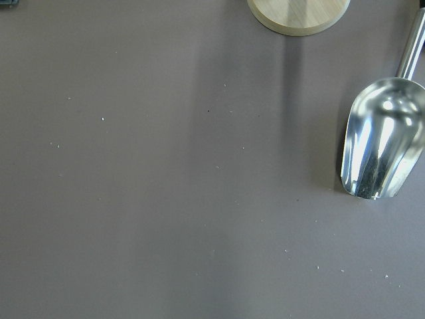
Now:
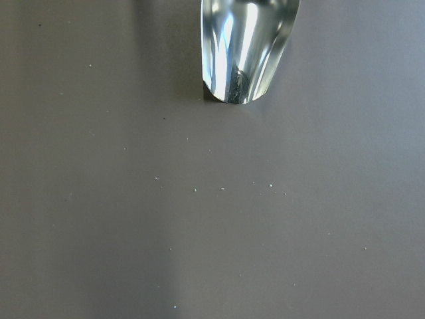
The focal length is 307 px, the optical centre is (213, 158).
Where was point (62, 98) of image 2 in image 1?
[217, 170]
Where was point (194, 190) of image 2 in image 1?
[317, 267]
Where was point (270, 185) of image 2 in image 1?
[386, 276]
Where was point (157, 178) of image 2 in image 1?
[285, 250]
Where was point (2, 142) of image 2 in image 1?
[166, 198]
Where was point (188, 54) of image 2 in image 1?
[324, 149]
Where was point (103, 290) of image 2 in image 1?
out of view
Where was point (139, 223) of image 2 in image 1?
[266, 287]
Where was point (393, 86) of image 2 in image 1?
out of view
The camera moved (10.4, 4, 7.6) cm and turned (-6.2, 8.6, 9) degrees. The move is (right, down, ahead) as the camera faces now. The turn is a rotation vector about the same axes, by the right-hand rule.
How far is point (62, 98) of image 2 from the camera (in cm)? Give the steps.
In image 1: (217, 170)
Lens distortion: small
Corrected for the turn = (217, 170) rotated by (6.2, -8.6, -9) degrees = (170, 140)
Shift in x = 170 − 62 = 108 px
Pixels from centre = 170 − 213 = -43 px
Depth = (focal length × move right − pixels from centre × move ahead) ÷ shift = (307 × 10.4 − (-43) × 7.6) ÷ 108 = (3192.8 − (-326.8)) ÷ 108 = 3519.6 ÷ 108 = 32.6 cm
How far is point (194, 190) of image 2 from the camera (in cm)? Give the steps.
In image 1: (317, 267)
Lens distortion: small
Corrected for the turn = (317, 267) rotated by (6.2, -8.6, -9) degrees = (278, 215)
Shift in x = 278 − 194 = 84 px
Pixels from centre = 278 − 213 = 65 px
Depth = (focal length × move right − pixels from centre × move ahead) ÷ shift = (307 × 10.4 − 65 × 7.6) ÷ 84 = (3192.8 − 494) ÷ 84 = 2698.8 ÷ 84 = 32.1 cm
